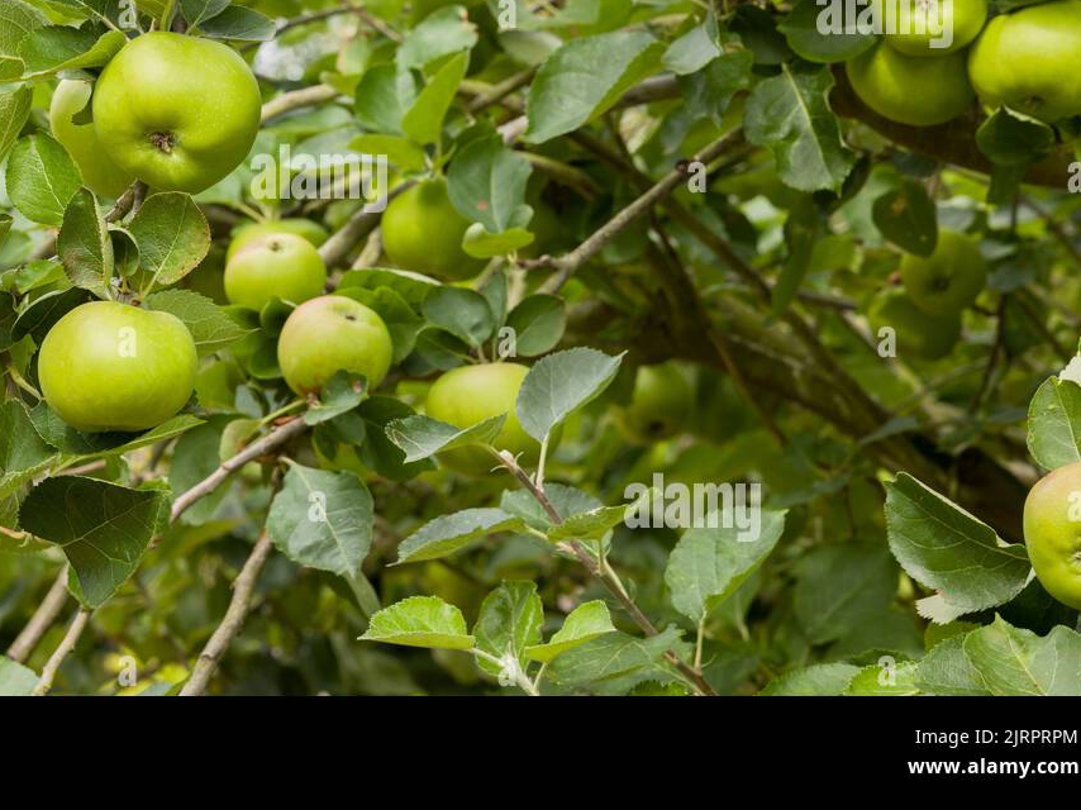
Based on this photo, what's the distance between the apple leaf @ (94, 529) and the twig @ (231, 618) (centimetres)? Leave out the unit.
19.9

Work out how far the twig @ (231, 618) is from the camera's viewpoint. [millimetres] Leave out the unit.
1261

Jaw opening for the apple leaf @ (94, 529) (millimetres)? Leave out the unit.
54

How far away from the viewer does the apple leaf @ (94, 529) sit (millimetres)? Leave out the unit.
1085

